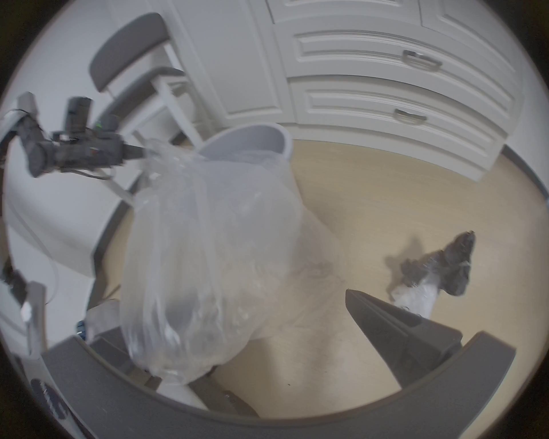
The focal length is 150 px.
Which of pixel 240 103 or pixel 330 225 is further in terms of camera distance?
pixel 240 103

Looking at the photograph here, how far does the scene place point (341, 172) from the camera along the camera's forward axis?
45.2cm

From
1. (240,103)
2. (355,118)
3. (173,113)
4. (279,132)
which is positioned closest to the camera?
(279,132)

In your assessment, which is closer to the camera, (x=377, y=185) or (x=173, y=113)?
(x=173, y=113)

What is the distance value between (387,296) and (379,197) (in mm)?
266

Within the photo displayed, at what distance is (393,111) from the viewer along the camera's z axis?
1.032ft

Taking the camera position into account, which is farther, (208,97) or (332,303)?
(208,97)

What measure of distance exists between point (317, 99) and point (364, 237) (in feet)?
1.506

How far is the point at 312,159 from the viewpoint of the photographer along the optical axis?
0.517 metres

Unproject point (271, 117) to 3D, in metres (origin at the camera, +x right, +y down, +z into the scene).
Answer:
(-0.013, -0.426, 0.538)

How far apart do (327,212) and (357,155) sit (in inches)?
11.03

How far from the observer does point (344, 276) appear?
0.303 m

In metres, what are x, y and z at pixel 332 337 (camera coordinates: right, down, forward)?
(0.119, 0.241, 0.246)

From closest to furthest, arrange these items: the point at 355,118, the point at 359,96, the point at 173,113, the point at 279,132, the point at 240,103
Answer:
1. the point at 279,132
2. the point at 173,113
3. the point at 359,96
4. the point at 355,118
5. the point at 240,103

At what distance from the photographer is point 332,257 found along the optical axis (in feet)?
1.090

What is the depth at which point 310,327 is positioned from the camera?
268 millimetres

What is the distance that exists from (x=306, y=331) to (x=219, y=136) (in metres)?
0.455

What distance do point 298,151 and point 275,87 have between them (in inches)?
10.23

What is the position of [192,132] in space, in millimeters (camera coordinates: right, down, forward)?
(-221, -236, 333)

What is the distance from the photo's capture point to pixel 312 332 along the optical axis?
0.857 feet

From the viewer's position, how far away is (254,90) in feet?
1.478

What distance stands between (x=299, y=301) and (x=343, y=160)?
1.536 feet

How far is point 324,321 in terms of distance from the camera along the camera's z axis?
267mm
